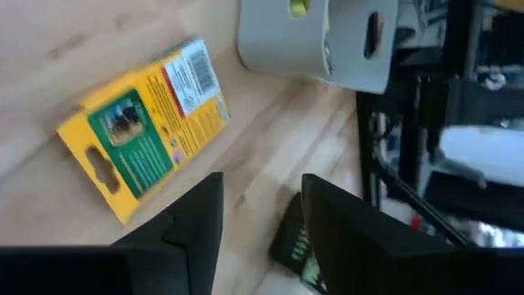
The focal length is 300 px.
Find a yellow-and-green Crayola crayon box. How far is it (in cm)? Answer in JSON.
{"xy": [148, 120], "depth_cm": 18.2}
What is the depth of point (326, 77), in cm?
22.4
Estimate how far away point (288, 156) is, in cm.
35.4
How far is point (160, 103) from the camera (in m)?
0.188
